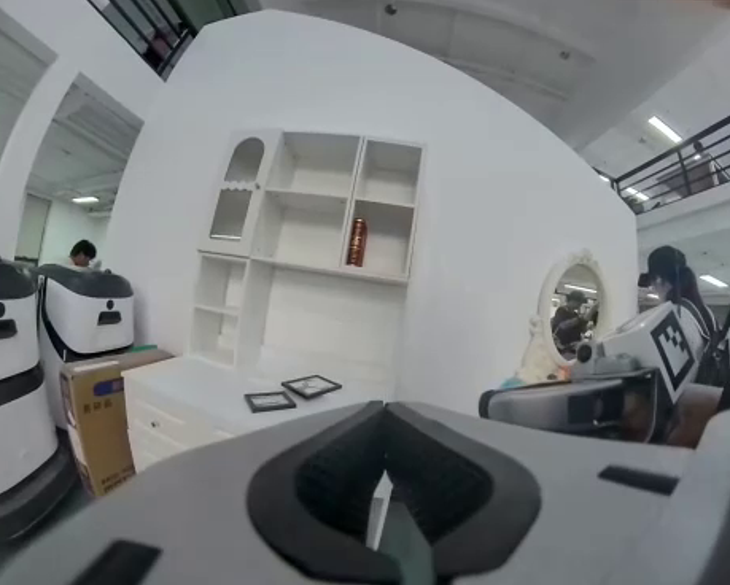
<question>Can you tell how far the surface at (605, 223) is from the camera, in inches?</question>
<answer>47.8 inches</answer>
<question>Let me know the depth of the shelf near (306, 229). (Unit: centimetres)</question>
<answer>125.6 centimetres</answer>
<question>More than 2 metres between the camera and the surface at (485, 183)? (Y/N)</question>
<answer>N</answer>
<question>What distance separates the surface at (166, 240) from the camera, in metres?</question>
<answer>1.316 metres</answer>
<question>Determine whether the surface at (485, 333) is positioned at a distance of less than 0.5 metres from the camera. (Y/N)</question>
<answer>N</answer>
